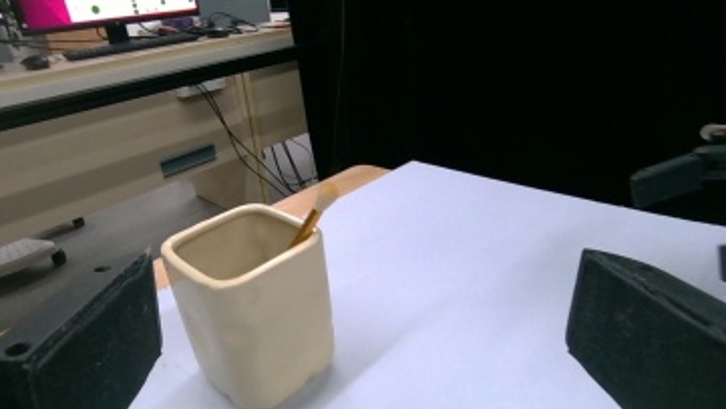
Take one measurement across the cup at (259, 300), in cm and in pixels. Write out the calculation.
Actual size ≈ 12.9 cm
Edges: (229, 210), (291, 395)
Apparent size = √((291 - 229)² + (395 - 210)²) = 195 px
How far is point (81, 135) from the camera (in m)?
1.281
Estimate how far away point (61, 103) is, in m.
0.948
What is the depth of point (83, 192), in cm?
134.4
